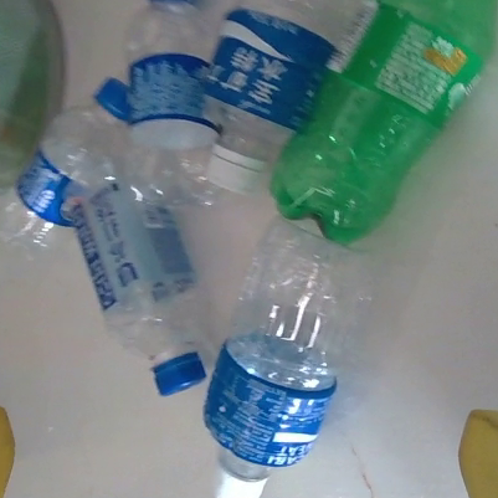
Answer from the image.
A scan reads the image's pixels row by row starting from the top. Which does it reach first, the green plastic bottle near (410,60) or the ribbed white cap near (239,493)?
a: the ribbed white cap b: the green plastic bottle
b: the green plastic bottle
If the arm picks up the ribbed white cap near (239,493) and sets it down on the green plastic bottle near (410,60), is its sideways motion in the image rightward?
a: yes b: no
a: yes
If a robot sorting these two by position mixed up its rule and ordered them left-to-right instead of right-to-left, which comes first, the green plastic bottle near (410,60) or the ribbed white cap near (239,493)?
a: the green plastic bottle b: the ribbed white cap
b: the ribbed white cap
